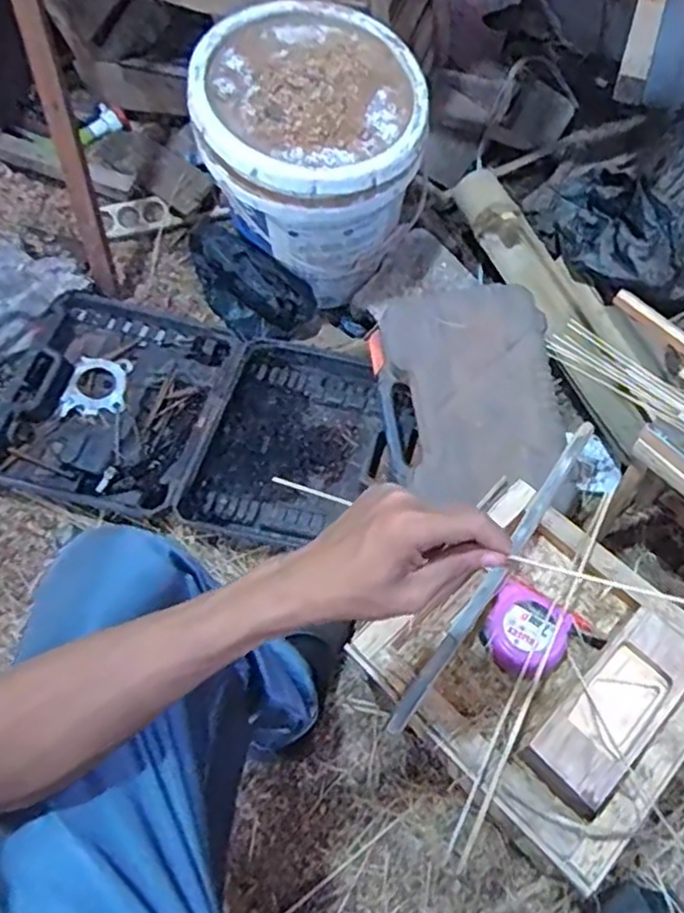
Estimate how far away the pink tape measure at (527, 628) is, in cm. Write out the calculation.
Edge pixels: (486, 614), (564, 654)
Physical span ≈ 8.5 cm
Span in the image = √((564 − 486)² + (654 − 614)²) = 88 px
Focal length ≈ 680 px
Depth = focal length × physical span / span in the image = 680 × 8.5 / 88 = 65.7 cm
